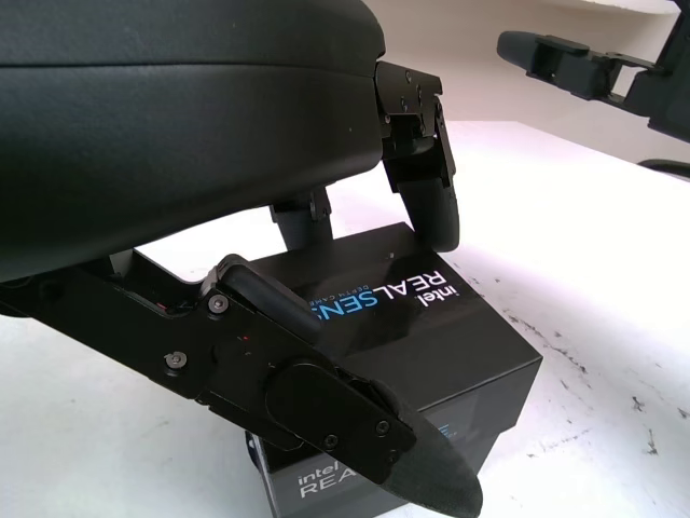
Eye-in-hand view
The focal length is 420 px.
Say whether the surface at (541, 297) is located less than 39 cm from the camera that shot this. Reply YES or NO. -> YES
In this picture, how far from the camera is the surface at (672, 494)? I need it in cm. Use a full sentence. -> The distance from the camera to the surface at (672, 494) is 18.8 cm.
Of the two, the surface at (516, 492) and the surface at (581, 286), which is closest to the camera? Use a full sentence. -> Out of the surface at (516, 492) and the surface at (581, 286), closest to the camera is the surface at (516, 492).
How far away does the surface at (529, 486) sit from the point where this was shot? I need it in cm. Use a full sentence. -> The camera sees the surface at (529, 486) at a depth of 18.4 cm.
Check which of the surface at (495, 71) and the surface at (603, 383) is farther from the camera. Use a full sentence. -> Of the pair the surface at (495, 71) and the surface at (603, 383), the one farther out is the surface at (495, 71).
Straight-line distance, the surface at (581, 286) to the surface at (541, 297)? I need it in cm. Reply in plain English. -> Straight-line distance, the surface at (581, 286) to the surface at (541, 297): 3.8 cm.
